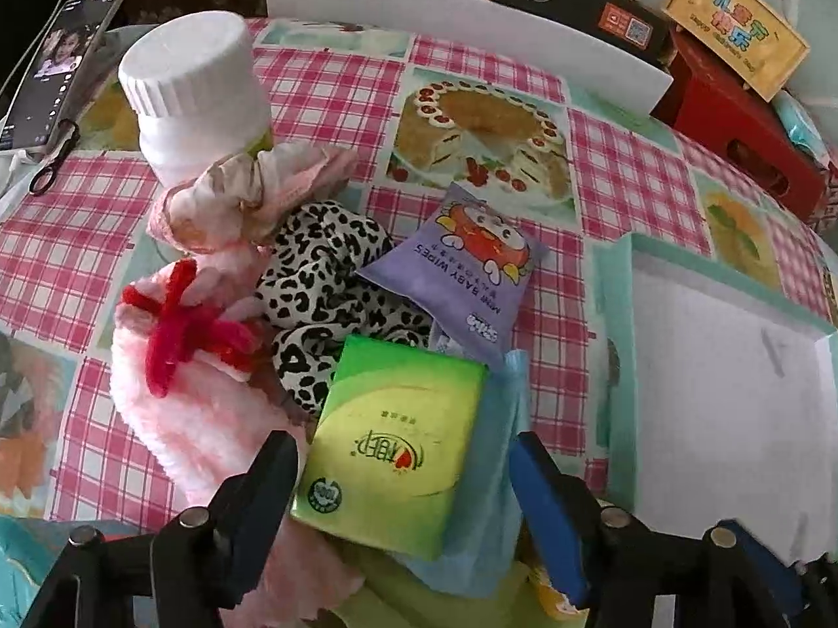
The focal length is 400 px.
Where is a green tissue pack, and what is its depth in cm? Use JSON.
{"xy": [388, 448], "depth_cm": 11.4}
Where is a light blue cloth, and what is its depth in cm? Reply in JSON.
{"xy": [483, 525], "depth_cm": 11.9}
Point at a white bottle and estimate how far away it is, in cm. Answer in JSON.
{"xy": [192, 88], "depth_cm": 9.9}
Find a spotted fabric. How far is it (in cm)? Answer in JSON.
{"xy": [312, 295], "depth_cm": 13.2}
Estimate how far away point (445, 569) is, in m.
0.115
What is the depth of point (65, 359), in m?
0.150
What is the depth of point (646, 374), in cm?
18.2
